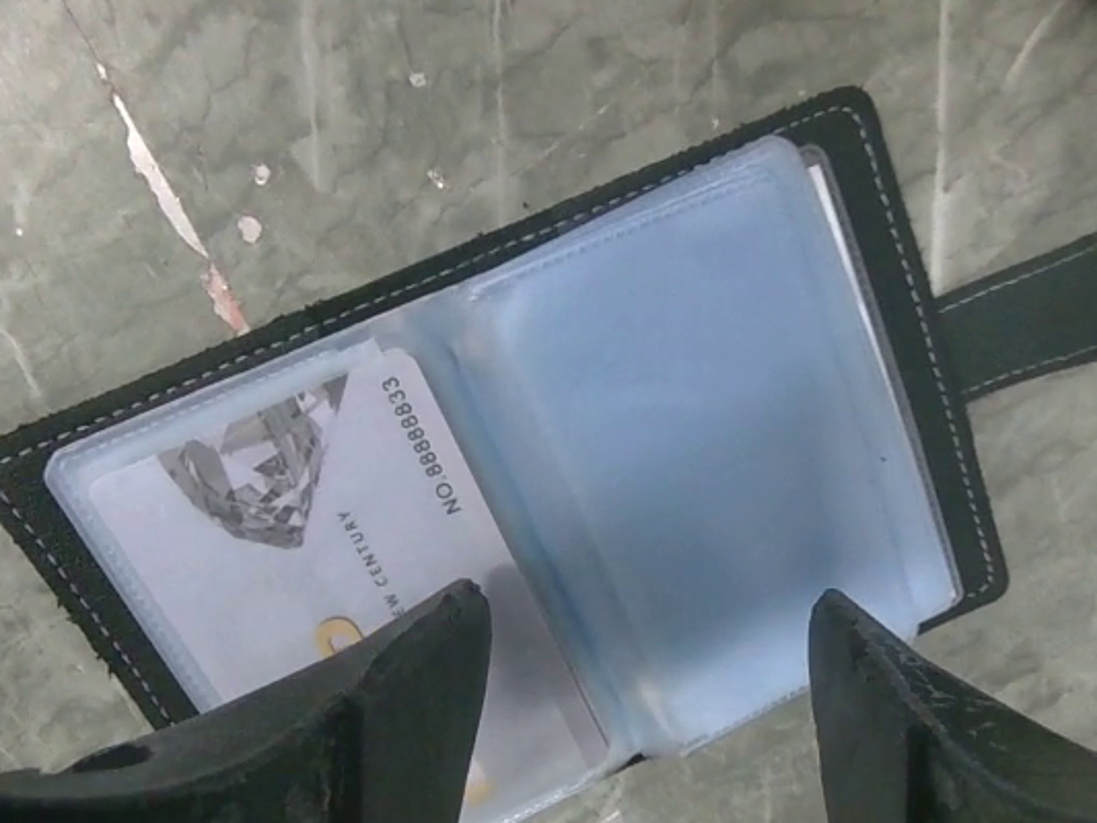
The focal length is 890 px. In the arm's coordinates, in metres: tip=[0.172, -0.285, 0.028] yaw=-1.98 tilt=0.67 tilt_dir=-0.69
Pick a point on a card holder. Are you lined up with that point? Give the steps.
Card holder: at (657, 371)
Spot straight below the gripper: (635, 581)
Offset right in the picture ~ 0.003 m
Offset up in the picture ~ 0.037 m
Picture right, in the arm's axes = (cos(yaw), sin(yaw)) = (cos(-1.98), sin(-1.98)) = (-0.398, -0.917)
Picture up, in the arm's axes = (-sin(yaw), cos(yaw)) = (0.917, -0.398)
Move = offset right * picture right + offset up * picture up = 0.003 * (-0.398, -0.917) + 0.037 * (0.917, -0.398) = (0.033, -0.017) m
New position = tip + move = (0.172, -0.285) + (0.033, -0.017) = (0.205, -0.302) m
Length of the move = sqrt(0.033**2 + (-0.017)**2) = 0.037 m
Lined up (within 0.02 m)? 0.037 >= 0.02, so no
